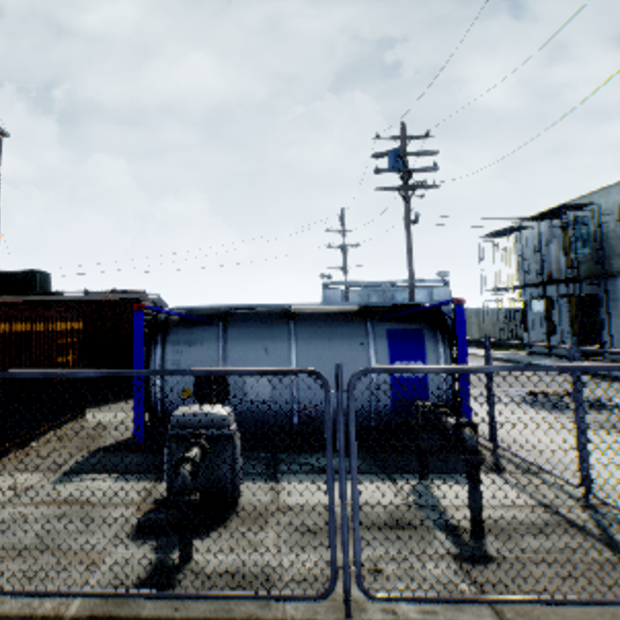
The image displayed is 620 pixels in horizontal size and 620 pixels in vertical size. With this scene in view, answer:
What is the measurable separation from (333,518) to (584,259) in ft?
135

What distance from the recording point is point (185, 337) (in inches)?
550

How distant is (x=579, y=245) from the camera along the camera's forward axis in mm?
44639

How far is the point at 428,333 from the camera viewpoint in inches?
566

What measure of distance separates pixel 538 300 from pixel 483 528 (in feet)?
138

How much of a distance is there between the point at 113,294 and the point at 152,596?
1988 cm

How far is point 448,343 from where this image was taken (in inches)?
564

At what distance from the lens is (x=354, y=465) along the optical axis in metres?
6.32

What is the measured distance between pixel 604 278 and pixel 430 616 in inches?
1453

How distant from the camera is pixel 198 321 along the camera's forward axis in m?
14.1

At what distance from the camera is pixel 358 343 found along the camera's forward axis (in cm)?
1418

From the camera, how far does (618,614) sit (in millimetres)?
6636

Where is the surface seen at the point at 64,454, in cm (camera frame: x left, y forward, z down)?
(506, 1312, 288)

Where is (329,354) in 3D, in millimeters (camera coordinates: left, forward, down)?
(-272, 14088, 825)

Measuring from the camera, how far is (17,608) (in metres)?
6.13

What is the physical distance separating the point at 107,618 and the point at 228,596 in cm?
110

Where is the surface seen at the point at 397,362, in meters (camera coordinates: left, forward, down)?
(-1.64, 14.16, 0.97)

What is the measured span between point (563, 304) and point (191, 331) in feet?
126
